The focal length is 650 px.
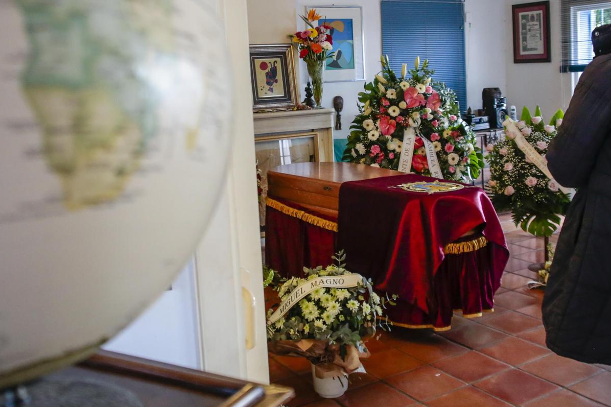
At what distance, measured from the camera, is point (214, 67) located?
1.50 feet

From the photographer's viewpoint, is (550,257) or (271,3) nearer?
(550,257)

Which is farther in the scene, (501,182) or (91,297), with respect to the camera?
(501,182)

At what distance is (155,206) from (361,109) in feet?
14.7

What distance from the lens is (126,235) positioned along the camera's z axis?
0.41 meters

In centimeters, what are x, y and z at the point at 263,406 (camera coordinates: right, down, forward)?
(-4, 18, 60)

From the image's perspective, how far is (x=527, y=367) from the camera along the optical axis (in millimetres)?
3402

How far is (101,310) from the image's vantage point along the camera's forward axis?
17.0 inches

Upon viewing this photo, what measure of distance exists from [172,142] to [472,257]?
342cm

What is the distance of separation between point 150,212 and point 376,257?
3.18 m

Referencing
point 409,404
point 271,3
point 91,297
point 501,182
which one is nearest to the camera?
point 91,297

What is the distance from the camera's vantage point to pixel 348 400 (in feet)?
10.5

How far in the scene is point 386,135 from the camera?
4581 millimetres

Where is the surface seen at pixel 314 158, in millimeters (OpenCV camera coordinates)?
(97, -462, 6566)

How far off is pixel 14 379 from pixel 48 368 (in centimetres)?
2

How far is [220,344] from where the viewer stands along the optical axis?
1358 millimetres

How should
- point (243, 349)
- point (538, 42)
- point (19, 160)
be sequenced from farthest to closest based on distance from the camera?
point (538, 42) > point (243, 349) > point (19, 160)

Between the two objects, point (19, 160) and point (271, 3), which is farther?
point (271, 3)

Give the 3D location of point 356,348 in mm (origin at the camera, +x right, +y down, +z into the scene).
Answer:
(248, 691, 3191)

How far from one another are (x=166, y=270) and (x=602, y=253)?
1.62 m

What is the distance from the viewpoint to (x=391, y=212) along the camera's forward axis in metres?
3.42

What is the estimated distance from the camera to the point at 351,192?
3669mm

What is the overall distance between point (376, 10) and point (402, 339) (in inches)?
185
